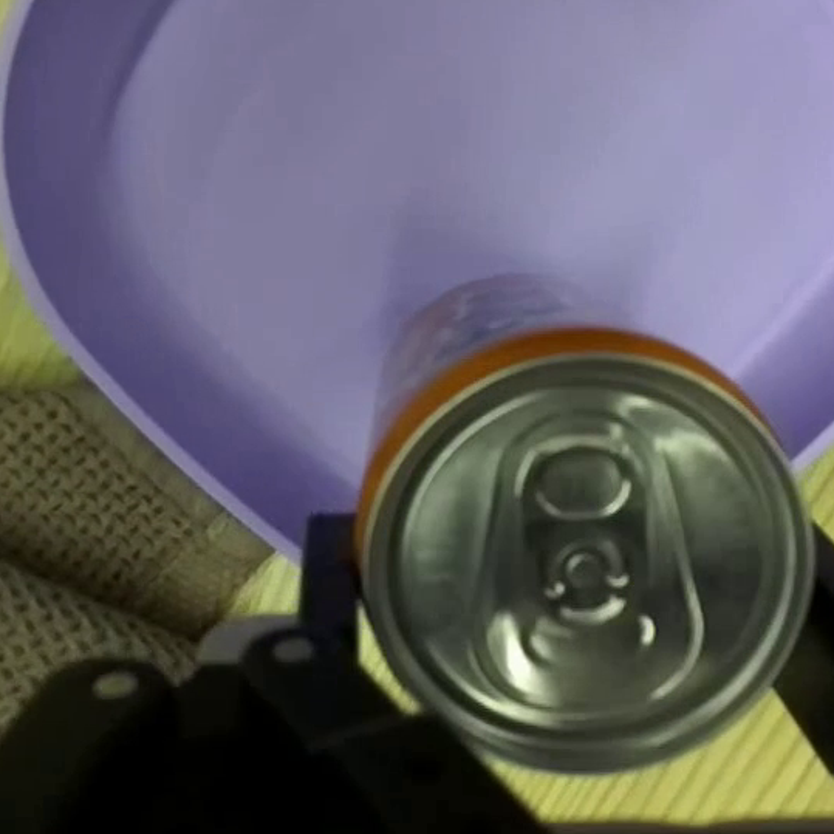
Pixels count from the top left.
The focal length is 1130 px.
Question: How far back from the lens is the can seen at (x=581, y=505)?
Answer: 14.4cm

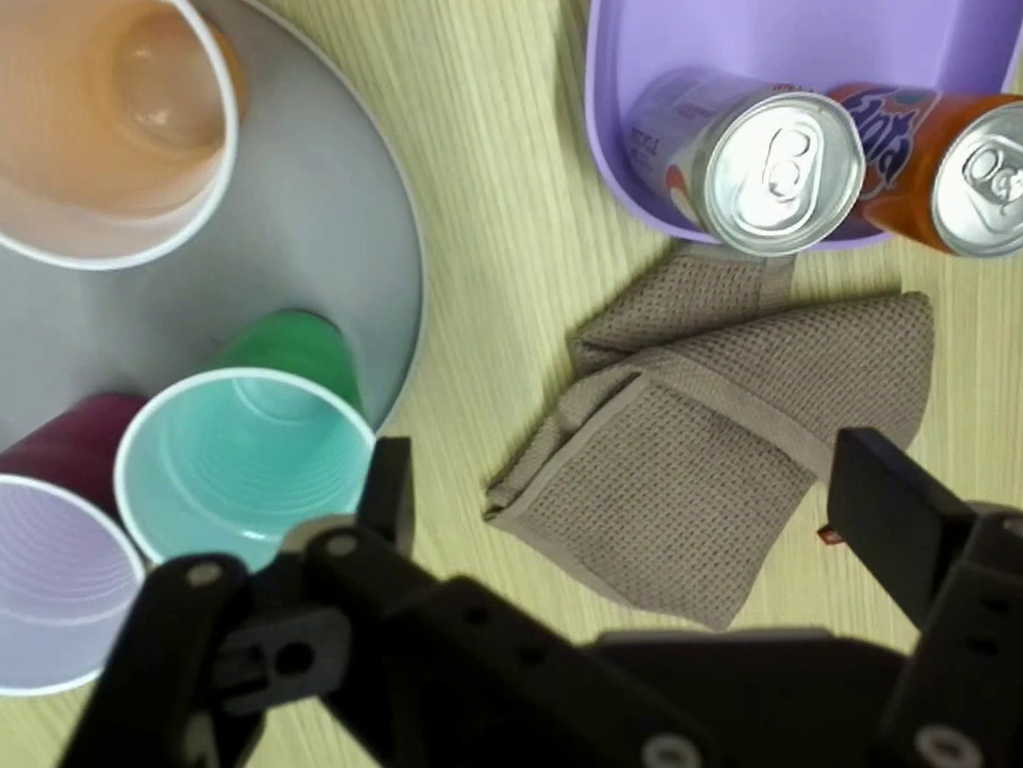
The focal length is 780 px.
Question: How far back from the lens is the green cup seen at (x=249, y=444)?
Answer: 34.3cm

